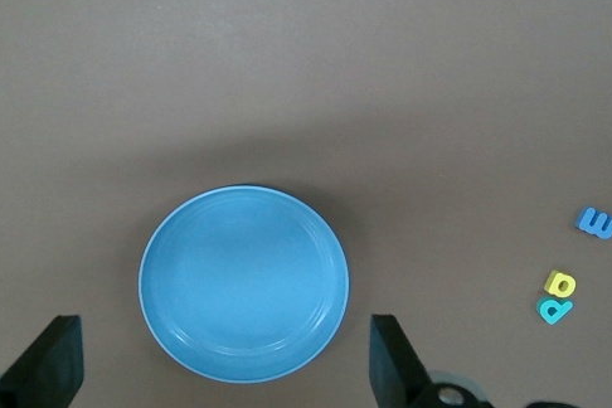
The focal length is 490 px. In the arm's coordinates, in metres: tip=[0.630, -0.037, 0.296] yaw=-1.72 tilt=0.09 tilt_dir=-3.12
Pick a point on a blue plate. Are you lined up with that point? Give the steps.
Blue plate: pixel (243, 283)
Spot straight below the gripper: (242, 151)
Error right in the image: about -0.002 m
Error up in the image: about -0.131 m
Image right, in the arm's axes = (cos(yaw), sin(yaw)) = (cos(-1.72), sin(-1.72)) = (-0.149, -0.989)
Image up, in the arm's axes = (-sin(yaw), cos(yaw)) = (0.989, -0.149)
Move = error right * image right + error up * image up = -0.002 * (-0.149, -0.989) + (-0.131) * (0.989, -0.149) = (-0.129, 0.021) m
Target = tip + move = (0.630, -0.037) + (-0.129, 0.021) = (0.501, -0.016) m
Length of the move = sqrt((-0.129)^2 + 0.021^2) = 0.131 m
Lined up (within 0.02 m)? 0.131 >= 0.02, so no
